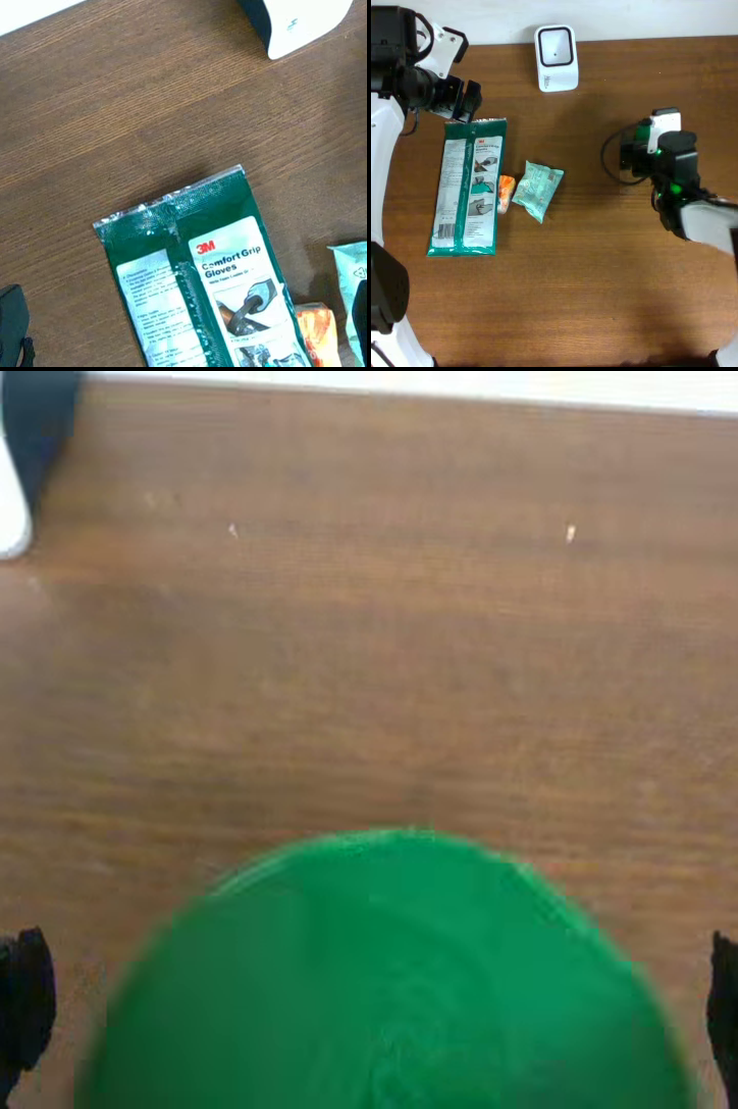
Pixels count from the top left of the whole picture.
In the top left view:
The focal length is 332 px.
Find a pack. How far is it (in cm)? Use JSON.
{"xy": [202, 275], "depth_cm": 27.3}
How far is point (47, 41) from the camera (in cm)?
33.1
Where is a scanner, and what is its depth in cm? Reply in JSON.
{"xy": [293, 20], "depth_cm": 28.1}
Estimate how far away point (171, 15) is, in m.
0.335
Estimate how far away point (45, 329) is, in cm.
29.3
